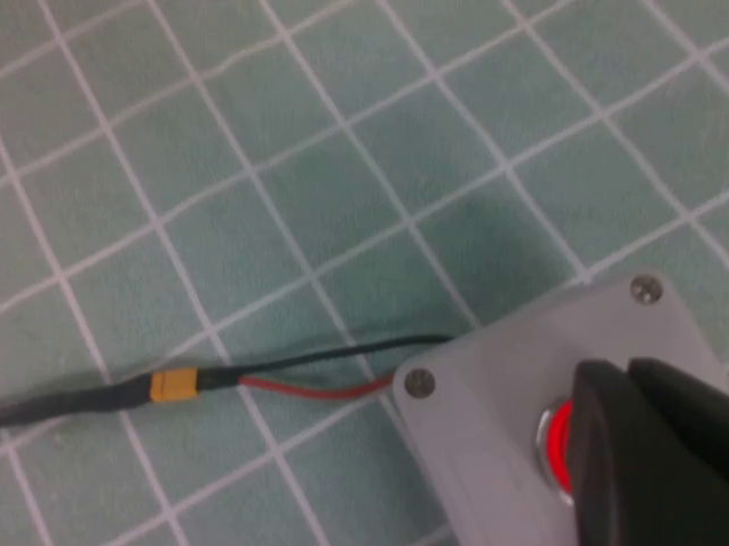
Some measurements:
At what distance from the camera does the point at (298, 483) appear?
About 222 mm from the camera.

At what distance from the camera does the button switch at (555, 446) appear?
About 153 mm from the camera.

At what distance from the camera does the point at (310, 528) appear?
About 218 mm from the camera.

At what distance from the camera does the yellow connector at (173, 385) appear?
About 229 mm from the camera.

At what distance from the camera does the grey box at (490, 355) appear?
About 160 mm from the camera.

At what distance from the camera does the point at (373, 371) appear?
About 229 mm from the camera.

